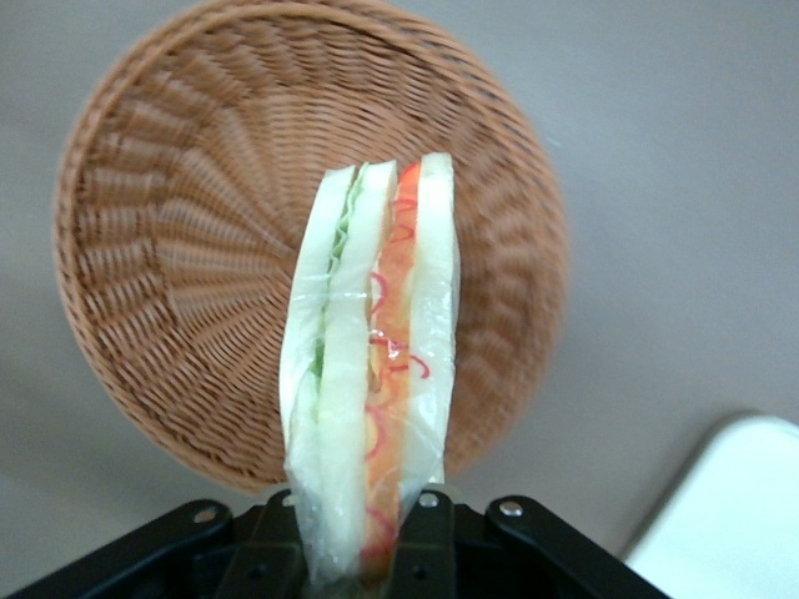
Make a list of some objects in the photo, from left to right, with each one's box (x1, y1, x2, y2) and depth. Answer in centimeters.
- brown wicker basket: [55, 0, 567, 492]; 30.3 cm
- white rectangular object: [625, 416, 799, 599]; 34.2 cm

